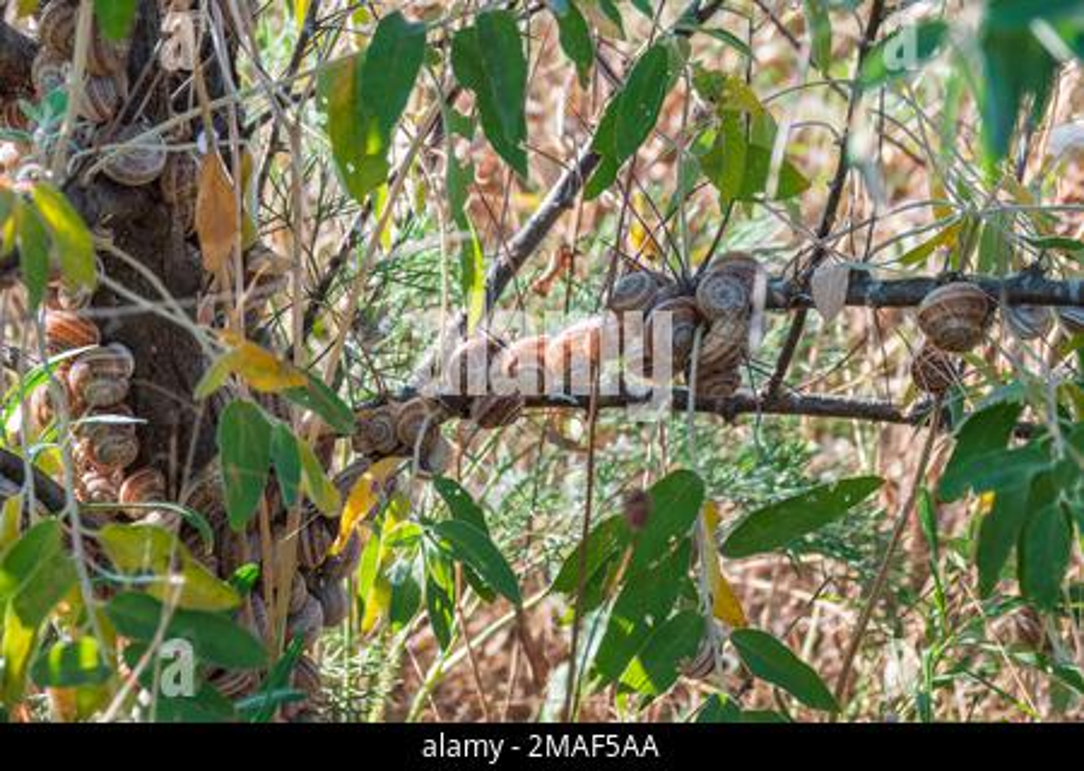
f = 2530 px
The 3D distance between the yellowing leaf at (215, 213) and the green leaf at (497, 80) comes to 10.7 cm.
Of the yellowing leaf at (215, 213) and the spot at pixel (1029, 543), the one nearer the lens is the spot at pixel (1029, 543).
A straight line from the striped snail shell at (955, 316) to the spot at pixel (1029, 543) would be 11.0 cm long.
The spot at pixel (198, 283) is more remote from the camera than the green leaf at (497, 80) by 14.2 cm.
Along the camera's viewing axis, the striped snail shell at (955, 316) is 67.4 cm out.
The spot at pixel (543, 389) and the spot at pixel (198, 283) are 10.6 cm apart.
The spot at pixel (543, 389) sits 74.7 cm from the camera.
